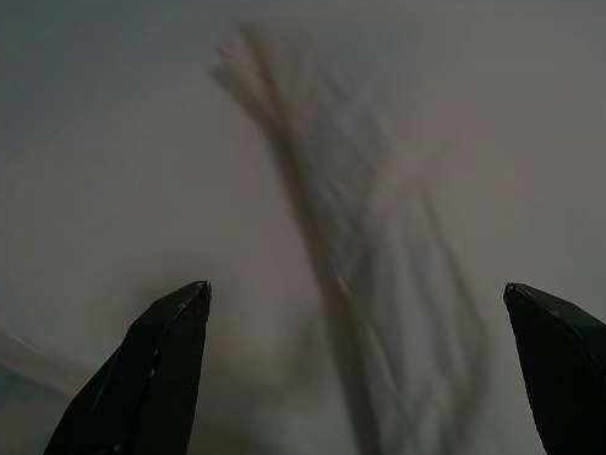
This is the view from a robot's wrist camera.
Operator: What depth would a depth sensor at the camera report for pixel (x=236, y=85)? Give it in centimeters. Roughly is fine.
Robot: ~42 cm.
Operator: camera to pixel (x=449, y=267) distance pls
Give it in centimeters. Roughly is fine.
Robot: ~22 cm.
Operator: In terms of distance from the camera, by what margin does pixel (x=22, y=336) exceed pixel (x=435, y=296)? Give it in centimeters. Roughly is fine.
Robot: ~12 cm.
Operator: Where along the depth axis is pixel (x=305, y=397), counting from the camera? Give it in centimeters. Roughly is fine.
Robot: ~30 cm.
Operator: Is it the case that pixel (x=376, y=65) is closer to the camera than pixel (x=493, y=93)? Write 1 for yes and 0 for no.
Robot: 0
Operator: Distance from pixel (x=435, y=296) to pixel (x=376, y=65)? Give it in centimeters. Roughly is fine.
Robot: ~13 cm.
